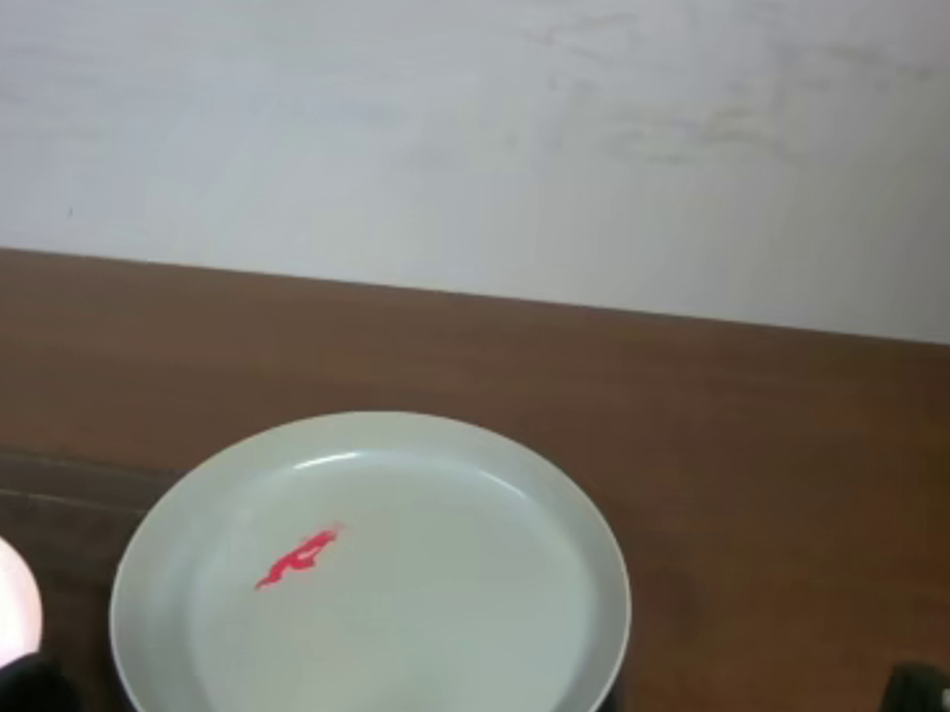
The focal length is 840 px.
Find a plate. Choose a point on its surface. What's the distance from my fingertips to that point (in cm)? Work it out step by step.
Where the fingertips would meet: at (469, 701), depth ≈ 9.5 cm
Plate: at (371, 591), depth ≈ 33.1 cm
Forward = object depth − fingertip depth = 33.1 − 9.5 = 23.6 cm
Right of the fingertips ≈ -3.9 cm
Down from the fingertips ≈ 4.3 cm
Straight-line distance = √(forward² + right² + down²) = √(23.6² + (-3.9)² + 4.3²) = 24.3 cm
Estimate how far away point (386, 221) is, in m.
0.61
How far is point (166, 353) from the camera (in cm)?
52.5
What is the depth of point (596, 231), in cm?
60.6
